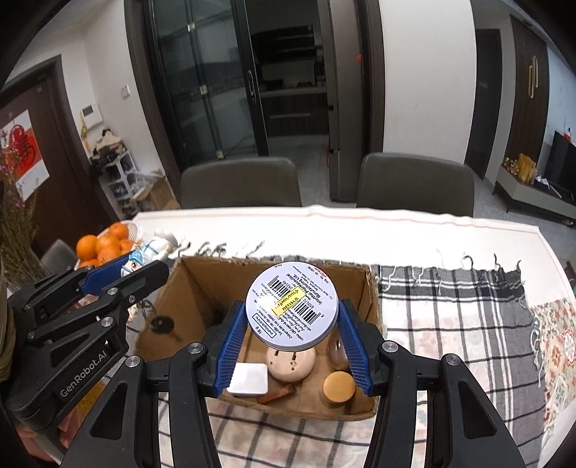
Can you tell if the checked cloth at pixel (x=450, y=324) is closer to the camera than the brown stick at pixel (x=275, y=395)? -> nope
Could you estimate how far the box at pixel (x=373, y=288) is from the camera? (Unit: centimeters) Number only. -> 20.4
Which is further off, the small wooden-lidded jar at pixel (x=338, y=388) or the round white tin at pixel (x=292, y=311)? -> small wooden-lidded jar
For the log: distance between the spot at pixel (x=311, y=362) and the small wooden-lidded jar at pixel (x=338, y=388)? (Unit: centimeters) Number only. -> 5.4
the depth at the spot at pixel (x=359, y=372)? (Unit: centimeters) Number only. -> 7.4
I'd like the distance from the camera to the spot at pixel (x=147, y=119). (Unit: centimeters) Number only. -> 115.7
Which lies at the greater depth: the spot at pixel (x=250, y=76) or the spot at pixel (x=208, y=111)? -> spot at pixel (x=208, y=111)
